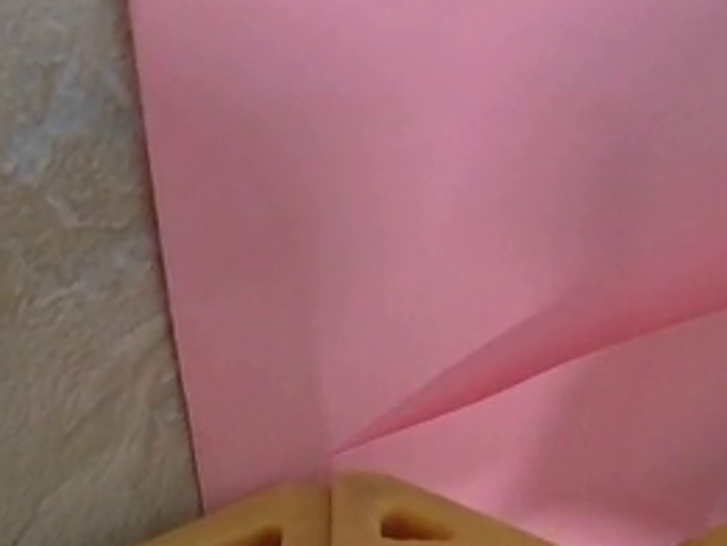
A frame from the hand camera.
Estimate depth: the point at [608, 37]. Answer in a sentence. The point at [608, 37] lies at roughly 10.0 cm from the camera.
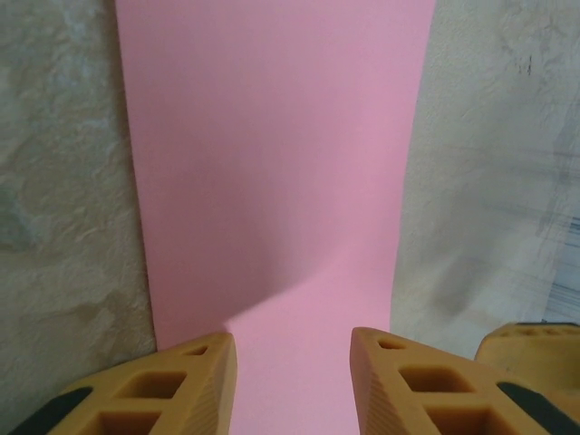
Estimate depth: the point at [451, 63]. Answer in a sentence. The point at [451, 63] lies at roughly 13.9 cm from the camera.
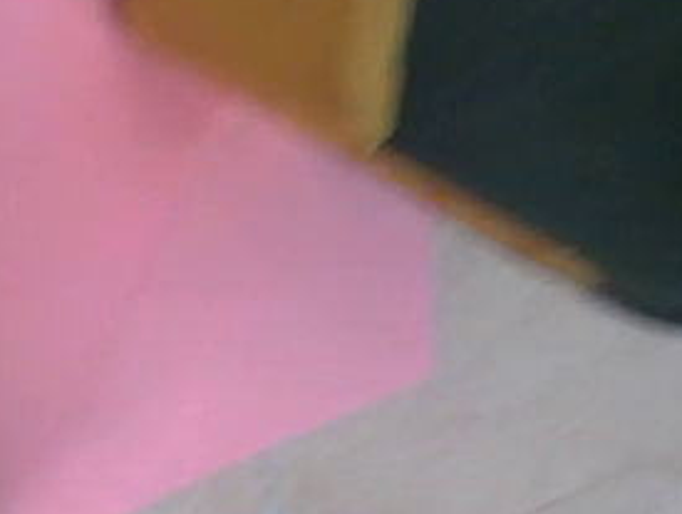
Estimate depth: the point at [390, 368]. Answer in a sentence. The point at [390, 368] lies at roughly 17.0 cm from the camera.
